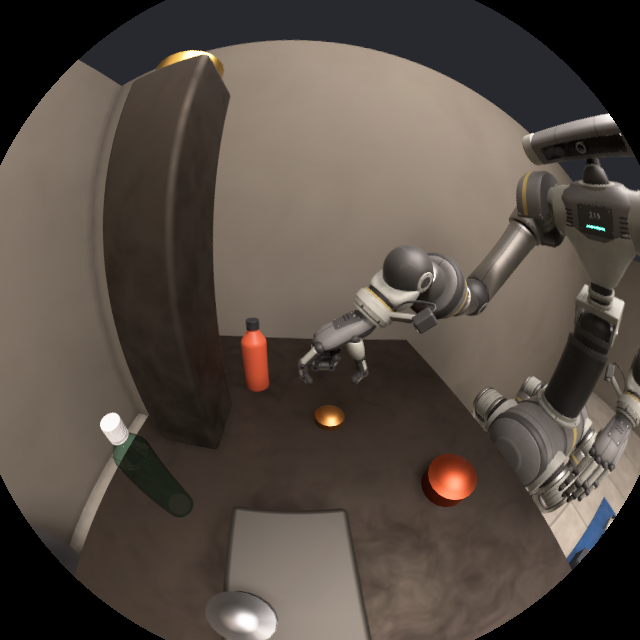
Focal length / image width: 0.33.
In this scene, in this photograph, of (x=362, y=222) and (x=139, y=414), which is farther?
(x=139, y=414)

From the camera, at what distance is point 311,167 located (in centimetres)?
54.6

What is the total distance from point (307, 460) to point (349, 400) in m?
0.174

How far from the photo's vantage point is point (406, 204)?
60.8 centimetres

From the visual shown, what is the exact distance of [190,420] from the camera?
0.248 meters

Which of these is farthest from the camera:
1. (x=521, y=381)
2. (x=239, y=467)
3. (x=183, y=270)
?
(x=521, y=381)

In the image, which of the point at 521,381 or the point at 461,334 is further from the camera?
the point at 521,381

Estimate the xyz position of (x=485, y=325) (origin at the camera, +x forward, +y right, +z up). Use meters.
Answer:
(0.818, 0.797, -0.026)

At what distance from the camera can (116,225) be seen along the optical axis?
14.5 centimetres

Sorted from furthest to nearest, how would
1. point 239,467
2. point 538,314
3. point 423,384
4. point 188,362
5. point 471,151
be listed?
1. point 538,314
2. point 471,151
3. point 423,384
4. point 239,467
5. point 188,362

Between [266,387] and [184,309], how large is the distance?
0.290m

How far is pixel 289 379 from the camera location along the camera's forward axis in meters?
0.490

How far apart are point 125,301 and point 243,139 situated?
2.088ft

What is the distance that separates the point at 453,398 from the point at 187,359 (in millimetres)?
547

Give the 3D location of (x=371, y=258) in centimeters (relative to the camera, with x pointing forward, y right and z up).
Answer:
(67.1, 16.9, 20.2)

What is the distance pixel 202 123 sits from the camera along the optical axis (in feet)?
0.486

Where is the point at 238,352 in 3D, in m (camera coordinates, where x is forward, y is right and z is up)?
(0.581, -0.234, -0.093)

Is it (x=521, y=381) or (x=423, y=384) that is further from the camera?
(x=521, y=381)

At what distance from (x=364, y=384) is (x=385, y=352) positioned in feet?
0.619

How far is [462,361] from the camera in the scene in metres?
0.880

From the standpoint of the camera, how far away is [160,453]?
9.42 inches

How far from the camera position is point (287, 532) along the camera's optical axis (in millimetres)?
128

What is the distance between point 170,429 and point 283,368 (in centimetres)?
31.7
